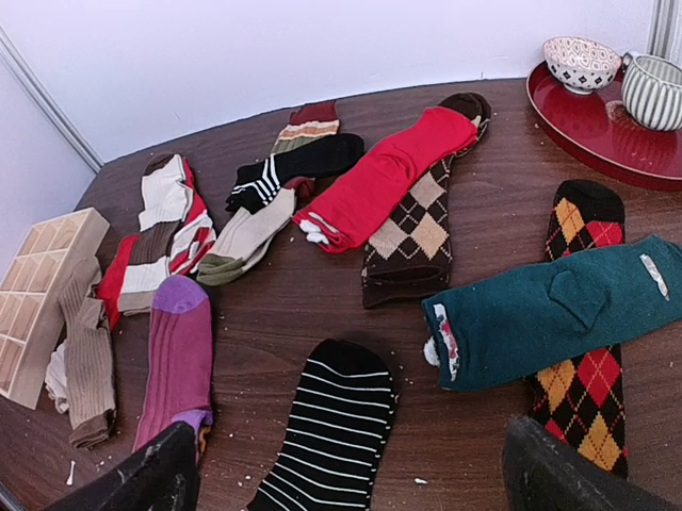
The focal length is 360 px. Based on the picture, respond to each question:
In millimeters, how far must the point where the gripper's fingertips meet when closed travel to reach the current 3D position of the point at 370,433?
176

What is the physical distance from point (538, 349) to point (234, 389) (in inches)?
10.19

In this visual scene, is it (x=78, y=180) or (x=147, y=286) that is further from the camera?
(x=78, y=180)

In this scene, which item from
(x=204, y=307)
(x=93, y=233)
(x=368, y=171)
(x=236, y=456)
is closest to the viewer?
(x=236, y=456)

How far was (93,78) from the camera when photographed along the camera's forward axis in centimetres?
54.5

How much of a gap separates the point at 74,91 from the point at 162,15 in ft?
1.01

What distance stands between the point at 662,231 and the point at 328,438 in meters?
0.37

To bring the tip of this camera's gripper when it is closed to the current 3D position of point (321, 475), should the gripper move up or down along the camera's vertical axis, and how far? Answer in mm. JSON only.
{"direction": "down", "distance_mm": 113}

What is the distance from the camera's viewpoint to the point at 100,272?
1.518ft

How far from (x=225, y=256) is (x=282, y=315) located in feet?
0.34

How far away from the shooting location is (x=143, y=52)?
0.51 meters

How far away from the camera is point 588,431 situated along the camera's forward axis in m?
0.20

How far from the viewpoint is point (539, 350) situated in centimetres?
23.3

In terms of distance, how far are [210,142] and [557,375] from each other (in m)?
0.61

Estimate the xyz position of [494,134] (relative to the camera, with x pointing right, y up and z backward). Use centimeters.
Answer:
(18.4, 14.6, -40.6)

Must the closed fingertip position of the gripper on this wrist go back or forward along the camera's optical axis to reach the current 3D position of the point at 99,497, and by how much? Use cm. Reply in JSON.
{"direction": "back", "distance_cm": 4.2}

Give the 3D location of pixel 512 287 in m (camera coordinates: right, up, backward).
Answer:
(0.130, -0.027, -0.264)

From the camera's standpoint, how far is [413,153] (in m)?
0.37

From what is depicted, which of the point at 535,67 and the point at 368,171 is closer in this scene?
the point at 368,171

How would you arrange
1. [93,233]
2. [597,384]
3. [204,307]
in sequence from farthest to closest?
[93,233] → [204,307] → [597,384]

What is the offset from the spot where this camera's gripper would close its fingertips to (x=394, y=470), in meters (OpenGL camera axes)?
(0.034, -0.105, -0.141)

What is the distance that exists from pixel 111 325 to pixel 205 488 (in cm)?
25.1

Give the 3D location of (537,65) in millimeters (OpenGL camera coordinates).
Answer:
(274, 269, -421)

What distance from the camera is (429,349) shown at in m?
0.27

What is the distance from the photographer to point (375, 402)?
258 millimetres

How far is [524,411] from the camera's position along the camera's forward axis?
230mm

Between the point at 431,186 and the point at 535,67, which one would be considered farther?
the point at 535,67
